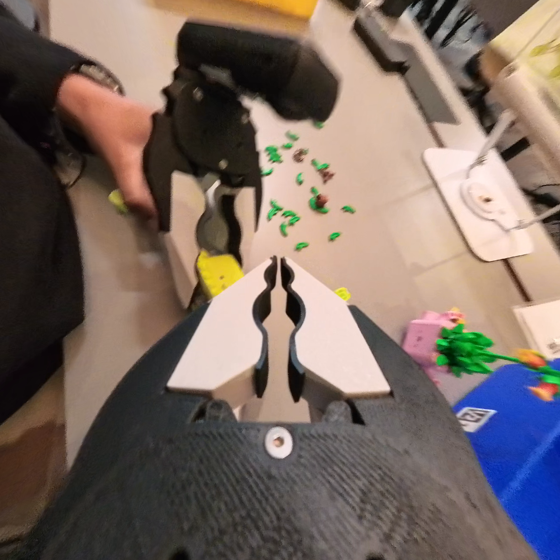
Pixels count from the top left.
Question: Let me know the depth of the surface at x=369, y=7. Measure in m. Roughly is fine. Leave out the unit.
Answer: 0.56

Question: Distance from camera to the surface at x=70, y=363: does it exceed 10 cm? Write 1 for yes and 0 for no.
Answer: 1

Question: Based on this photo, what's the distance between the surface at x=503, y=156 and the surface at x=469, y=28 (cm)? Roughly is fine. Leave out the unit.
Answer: 239

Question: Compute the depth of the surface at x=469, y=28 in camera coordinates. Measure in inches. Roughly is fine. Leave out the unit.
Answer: 105

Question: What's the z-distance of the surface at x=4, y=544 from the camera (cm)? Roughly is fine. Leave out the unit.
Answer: 16

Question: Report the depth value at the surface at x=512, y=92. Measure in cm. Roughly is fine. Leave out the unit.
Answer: 29

